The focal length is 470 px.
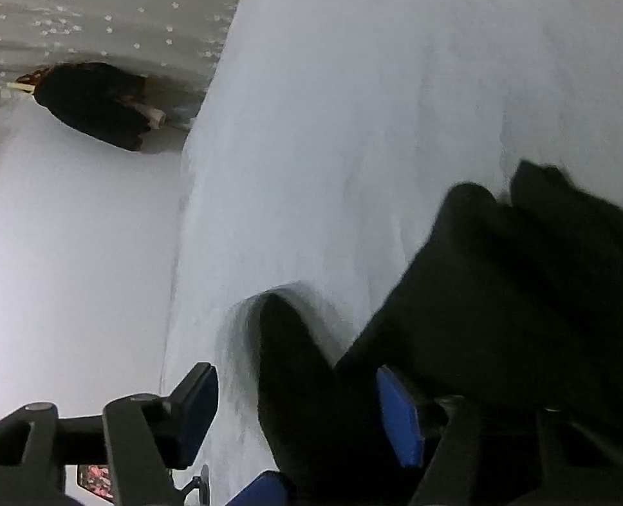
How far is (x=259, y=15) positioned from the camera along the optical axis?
2.636 ft

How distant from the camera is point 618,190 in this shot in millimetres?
105

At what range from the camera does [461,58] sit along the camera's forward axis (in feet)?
0.619

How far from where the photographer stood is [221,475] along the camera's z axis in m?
0.488

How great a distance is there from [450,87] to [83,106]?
2.858 meters

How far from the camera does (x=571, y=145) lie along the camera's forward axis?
123mm

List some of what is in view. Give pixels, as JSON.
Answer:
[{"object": "black garment", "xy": [581, 319]}]

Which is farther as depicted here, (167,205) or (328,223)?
(167,205)

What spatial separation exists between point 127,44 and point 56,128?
0.723 metres

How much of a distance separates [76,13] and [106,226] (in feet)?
4.194

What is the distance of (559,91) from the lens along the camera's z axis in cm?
13.0

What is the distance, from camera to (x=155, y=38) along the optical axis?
98.27 inches

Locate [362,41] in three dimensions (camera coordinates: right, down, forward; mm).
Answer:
(35, -144, 304)

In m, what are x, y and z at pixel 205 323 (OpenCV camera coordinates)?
(-0.173, 0.115, 0.767)

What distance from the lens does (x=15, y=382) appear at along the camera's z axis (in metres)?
1.810

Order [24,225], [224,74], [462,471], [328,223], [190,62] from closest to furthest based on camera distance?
[462,471] < [328,223] < [224,74] < [24,225] < [190,62]

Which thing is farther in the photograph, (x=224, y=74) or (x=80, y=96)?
(x=80, y=96)

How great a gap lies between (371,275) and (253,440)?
0.230m
